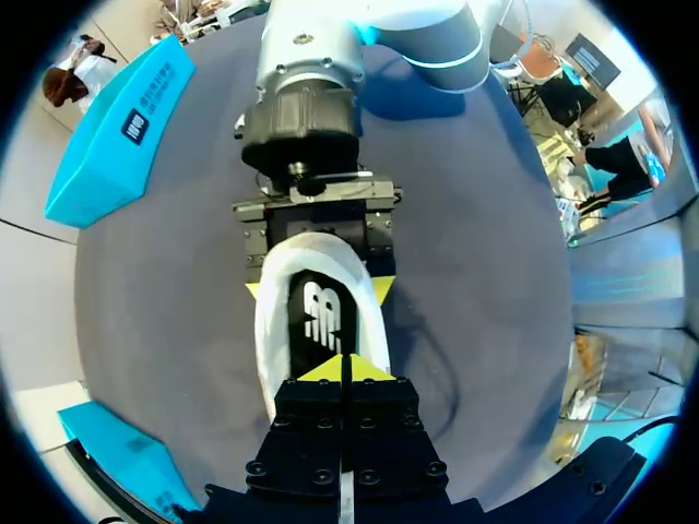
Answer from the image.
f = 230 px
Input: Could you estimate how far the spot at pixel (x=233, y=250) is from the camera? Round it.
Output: 9 inches.
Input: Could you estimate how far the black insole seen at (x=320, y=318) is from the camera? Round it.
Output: 7 inches.
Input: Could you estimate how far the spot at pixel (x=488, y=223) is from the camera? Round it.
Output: 9 inches.
